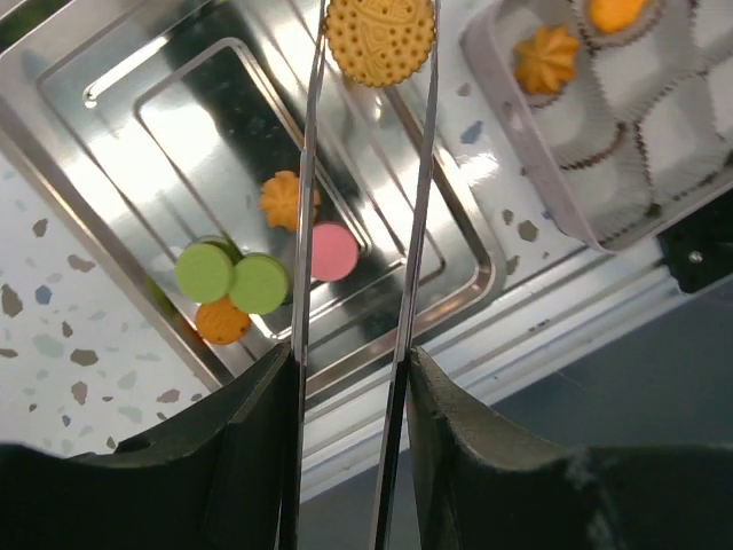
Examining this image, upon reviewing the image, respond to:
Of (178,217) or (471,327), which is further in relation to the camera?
(471,327)

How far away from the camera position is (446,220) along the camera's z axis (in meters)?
0.342

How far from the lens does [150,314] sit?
1.116 ft

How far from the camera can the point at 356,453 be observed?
403 millimetres

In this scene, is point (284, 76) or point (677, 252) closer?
point (284, 76)

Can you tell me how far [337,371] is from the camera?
1.224 feet

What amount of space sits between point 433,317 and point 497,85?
0.579ft

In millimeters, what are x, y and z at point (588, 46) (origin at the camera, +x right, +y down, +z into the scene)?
(137, -148, 282)

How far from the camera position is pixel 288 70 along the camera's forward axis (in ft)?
0.989

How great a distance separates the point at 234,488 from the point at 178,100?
309 mm

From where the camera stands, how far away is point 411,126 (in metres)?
0.316

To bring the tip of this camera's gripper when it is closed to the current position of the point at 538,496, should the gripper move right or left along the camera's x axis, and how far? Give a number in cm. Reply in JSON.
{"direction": "right", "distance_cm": 2.0}

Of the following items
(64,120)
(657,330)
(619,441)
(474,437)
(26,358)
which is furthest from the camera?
(619,441)

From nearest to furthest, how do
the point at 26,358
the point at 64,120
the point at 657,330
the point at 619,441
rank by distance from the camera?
the point at 64,120 → the point at 26,358 → the point at 657,330 → the point at 619,441

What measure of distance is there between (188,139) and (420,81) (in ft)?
0.549

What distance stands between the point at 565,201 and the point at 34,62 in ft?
1.188

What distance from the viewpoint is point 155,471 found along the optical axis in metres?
0.040

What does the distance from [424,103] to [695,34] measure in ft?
0.621

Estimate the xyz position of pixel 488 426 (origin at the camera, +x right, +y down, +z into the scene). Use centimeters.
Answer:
(2.1, 2.7, 8.1)

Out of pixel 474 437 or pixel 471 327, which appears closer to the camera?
pixel 474 437

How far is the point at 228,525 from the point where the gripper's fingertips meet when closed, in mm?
93

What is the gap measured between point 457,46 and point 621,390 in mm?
323

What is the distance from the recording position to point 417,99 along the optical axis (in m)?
0.312

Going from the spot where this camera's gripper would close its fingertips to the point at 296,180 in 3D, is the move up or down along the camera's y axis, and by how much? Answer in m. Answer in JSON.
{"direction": "up", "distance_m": 0.095}

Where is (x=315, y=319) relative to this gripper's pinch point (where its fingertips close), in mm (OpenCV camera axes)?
(-39, 8, 212)

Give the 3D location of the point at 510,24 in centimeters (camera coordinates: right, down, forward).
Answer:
(9.1, -16.9, 29.5)

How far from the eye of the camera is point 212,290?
1.076 ft
